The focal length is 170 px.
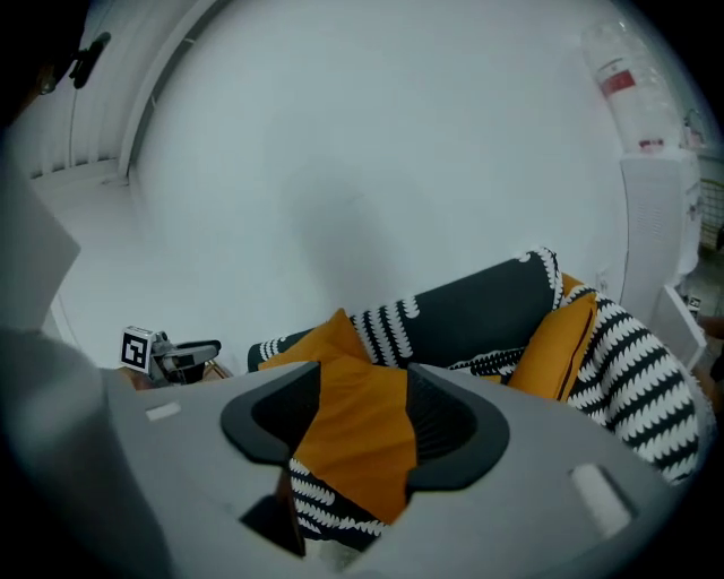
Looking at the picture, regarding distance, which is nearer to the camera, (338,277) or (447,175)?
(447,175)

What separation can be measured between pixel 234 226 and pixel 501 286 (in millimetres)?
1043

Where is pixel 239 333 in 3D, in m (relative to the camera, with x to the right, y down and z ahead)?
(-0.810, 0.325, 0.980)

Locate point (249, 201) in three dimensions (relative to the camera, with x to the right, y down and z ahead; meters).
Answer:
(-0.450, -0.333, 0.582)

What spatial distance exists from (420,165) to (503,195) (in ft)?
0.854

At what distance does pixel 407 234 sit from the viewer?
50.1 centimetres

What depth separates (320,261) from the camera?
24.14 inches

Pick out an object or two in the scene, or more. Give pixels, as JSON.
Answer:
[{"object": "pillow", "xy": [358, 441]}]

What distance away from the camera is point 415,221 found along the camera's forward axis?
1.570 ft

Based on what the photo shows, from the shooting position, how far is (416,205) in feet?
1.509

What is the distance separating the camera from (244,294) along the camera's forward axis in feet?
2.631

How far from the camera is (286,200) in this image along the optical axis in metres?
0.548

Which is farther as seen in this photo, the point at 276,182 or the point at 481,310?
the point at 276,182

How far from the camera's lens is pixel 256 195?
564 millimetres

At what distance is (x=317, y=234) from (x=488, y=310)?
0.602 metres

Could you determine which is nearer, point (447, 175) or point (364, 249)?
point (447, 175)

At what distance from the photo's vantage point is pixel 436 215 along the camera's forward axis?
457 millimetres

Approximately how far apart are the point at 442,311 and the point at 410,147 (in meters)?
0.492
